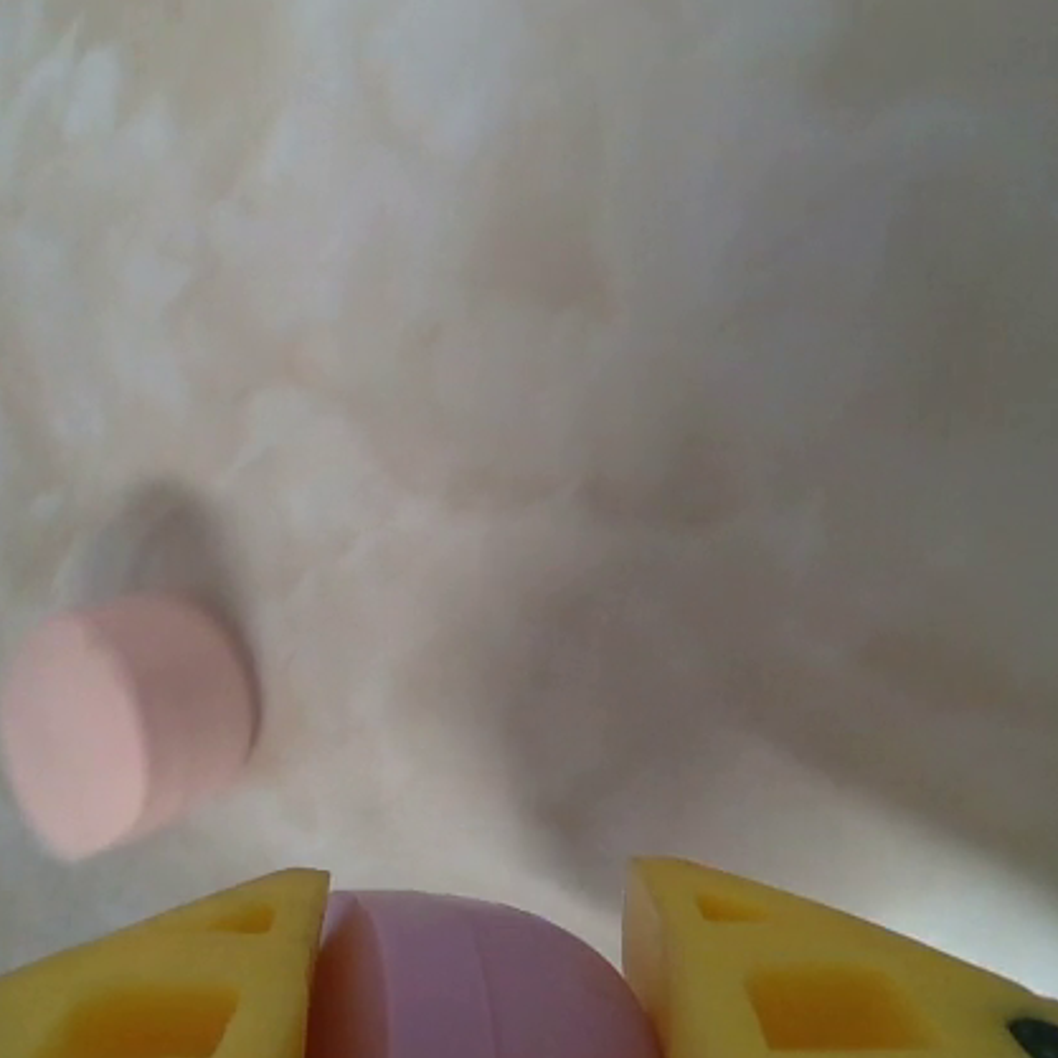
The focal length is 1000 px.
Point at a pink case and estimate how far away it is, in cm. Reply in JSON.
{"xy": [128, 721], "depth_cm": 15.6}
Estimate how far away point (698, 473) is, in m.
0.110
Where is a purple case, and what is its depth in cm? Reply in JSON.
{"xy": [475, 1033], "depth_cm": 7.0}
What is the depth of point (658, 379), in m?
0.112
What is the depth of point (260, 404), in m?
0.160
